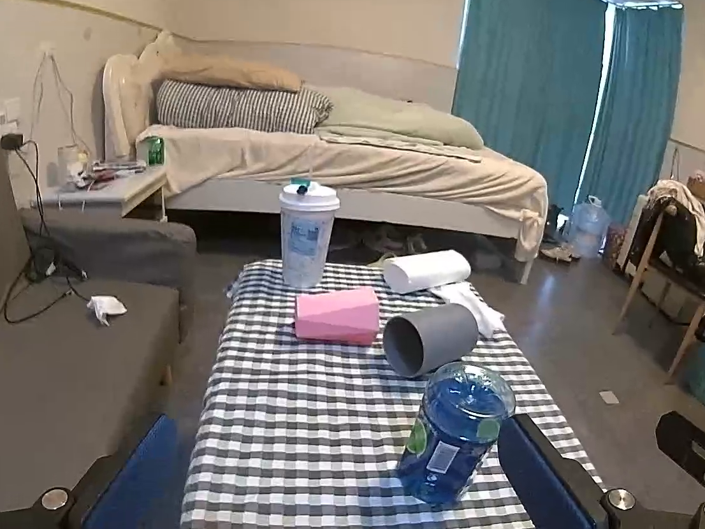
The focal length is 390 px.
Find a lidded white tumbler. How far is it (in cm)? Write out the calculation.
Position in the image: (306, 234)
Edges: (280, 233), (331, 233)
Apparent span = 331 - 280 = 51 px
True span ≈ 7.2 cm
Depth = focal length · true span / apparent span = 390 · 7.2 / 51 = 55.1 cm
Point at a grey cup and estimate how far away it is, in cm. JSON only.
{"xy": [431, 339], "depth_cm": 41.2}
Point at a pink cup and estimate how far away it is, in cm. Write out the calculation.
Position in the image: (336, 317)
Edges: (294, 316), (378, 316)
Apparent span = 378 - 294 = 84 px
True span ≈ 9.8 cm
Depth = focal length · true span / apparent span = 390 · 9.8 / 84 = 45.5 cm
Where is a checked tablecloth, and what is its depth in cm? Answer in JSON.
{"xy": [313, 480], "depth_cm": 30.5}
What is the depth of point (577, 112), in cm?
288.9
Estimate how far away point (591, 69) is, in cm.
266.2
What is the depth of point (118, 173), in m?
1.234
